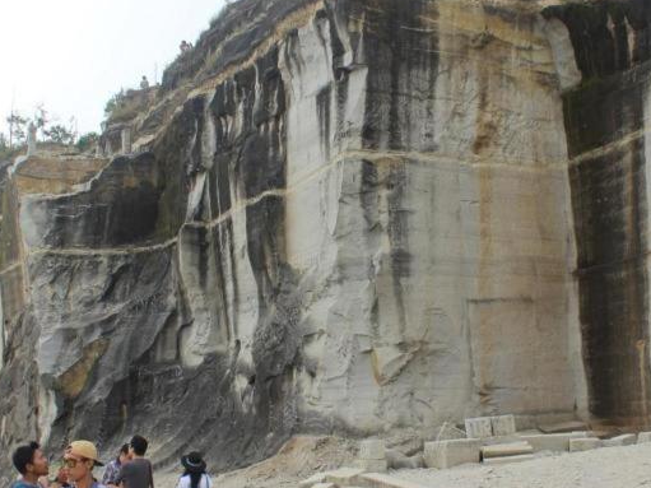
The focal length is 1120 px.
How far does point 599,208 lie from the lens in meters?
19.7

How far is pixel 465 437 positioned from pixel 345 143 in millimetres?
5402

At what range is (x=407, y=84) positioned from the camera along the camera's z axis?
771 inches

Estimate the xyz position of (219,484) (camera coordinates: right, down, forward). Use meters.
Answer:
(-1.83, 4.18, 19.67)

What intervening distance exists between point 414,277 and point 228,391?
20.5 feet

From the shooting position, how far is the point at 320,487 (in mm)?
16019

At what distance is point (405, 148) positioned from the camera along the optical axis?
19436mm

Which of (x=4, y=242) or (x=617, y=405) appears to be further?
(x=4, y=242)

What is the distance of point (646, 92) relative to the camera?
18891 mm

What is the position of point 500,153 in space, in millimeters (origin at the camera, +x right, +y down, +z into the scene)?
(3147, -1631, 20152)

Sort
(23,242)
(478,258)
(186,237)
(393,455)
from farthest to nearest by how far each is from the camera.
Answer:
(23,242), (186,237), (478,258), (393,455)

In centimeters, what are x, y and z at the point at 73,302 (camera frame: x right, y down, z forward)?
(-618, 143, 2782)

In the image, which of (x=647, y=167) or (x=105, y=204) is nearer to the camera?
(x=647, y=167)

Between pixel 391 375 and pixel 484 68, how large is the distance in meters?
5.86

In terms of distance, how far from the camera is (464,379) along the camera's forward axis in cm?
1907

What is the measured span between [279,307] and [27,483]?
1441 centimetres

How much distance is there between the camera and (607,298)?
1938 centimetres

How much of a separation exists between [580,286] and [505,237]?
5.34 feet

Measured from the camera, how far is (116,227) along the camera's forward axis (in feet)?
92.8

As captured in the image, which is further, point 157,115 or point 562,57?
point 157,115

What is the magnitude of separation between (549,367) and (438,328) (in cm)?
229

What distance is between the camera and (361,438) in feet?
61.4

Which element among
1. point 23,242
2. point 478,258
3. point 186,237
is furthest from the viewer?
point 23,242
